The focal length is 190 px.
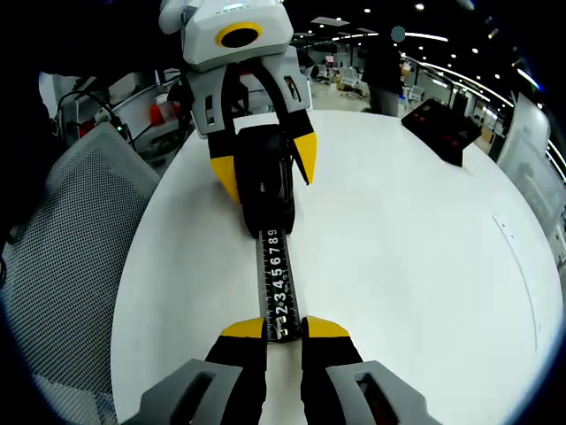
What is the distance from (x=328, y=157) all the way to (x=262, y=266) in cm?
17.8

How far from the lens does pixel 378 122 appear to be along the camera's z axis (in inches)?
13.38

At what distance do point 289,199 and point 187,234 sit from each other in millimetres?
109

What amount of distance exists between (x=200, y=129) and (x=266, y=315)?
157mm

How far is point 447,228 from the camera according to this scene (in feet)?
0.513

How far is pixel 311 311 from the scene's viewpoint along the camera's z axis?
12.3cm

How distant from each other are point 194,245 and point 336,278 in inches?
5.15

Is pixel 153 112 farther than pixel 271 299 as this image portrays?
Yes

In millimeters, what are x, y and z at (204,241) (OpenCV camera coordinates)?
(-76, 16, 165)

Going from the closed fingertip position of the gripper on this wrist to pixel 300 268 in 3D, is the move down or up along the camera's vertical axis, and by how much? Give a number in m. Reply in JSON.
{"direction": "up", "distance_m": 0.027}

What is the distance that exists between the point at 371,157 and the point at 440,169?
14.1 centimetres

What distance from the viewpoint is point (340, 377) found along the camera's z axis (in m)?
0.046

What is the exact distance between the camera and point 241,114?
2.938 ft

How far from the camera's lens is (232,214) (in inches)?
7.27

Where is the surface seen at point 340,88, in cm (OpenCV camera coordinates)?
(122.6, -299.7, 321.6)

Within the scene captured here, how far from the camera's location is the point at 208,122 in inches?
5.31

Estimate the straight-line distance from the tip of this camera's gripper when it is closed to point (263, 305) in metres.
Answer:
0.021

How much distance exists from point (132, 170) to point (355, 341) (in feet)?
1.231

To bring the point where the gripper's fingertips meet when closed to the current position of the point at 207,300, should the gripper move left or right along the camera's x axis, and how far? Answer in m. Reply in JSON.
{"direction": "left", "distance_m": 0.065}

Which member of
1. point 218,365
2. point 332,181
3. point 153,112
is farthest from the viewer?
point 153,112

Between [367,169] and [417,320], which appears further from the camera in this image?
[367,169]

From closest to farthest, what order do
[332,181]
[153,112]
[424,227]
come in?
[424,227]
[332,181]
[153,112]

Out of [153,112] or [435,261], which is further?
[153,112]

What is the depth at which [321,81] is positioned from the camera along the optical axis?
3.497 meters

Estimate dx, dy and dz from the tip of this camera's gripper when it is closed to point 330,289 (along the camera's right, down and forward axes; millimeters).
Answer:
(30, -13, 7)

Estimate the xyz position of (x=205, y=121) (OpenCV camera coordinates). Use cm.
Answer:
(-6.9, -8.9, 13.3)

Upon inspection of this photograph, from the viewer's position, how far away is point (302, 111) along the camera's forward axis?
0.137 m
